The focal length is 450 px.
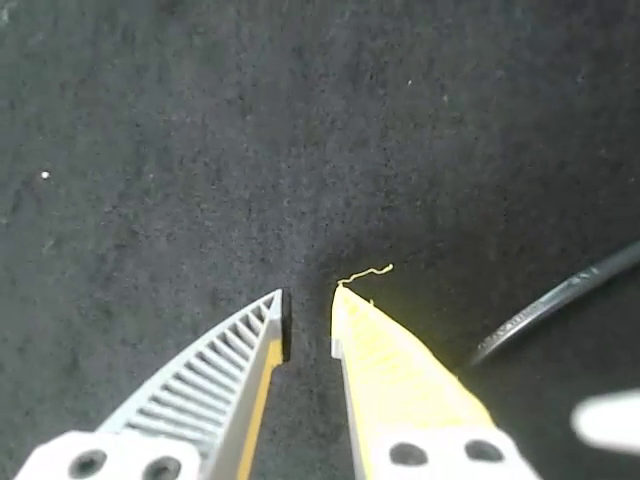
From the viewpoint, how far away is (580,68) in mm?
112

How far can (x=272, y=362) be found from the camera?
11.0 centimetres

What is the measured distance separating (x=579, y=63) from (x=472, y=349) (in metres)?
0.078

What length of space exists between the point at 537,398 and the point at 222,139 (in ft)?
0.370

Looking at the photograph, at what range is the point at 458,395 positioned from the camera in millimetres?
87

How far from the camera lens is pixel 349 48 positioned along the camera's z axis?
0.122 metres

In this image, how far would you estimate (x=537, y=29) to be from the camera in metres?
0.113

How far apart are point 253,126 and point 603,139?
0.297 ft

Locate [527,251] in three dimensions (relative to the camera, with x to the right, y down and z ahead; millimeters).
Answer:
(57, 4, 119)

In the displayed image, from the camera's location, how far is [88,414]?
152 millimetres

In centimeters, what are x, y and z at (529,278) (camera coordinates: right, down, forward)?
(5.8, 1.2, 12.0)

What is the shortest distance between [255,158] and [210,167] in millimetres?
14

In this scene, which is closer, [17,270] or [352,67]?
[352,67]

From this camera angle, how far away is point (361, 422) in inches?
3.23

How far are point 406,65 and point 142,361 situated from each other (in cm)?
11.9

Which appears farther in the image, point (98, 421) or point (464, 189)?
point (98, 421)

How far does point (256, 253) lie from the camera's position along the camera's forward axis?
0.134 meters

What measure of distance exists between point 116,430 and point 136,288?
0.069m

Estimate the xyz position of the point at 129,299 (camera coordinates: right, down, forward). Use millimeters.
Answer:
(-57, 21, 144)

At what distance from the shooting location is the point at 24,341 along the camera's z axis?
15.4 centimetres
